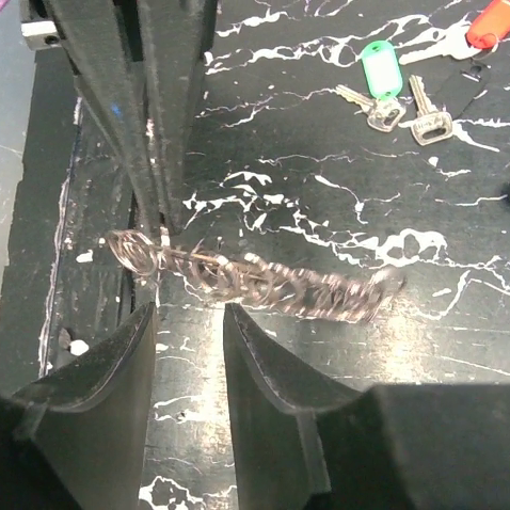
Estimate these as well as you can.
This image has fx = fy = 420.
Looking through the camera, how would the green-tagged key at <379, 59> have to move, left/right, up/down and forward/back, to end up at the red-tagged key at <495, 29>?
70 mm to the right, then 10 mm up, then 22 mm back
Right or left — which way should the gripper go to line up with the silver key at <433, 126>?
Right
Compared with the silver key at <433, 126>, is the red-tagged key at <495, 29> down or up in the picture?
Up
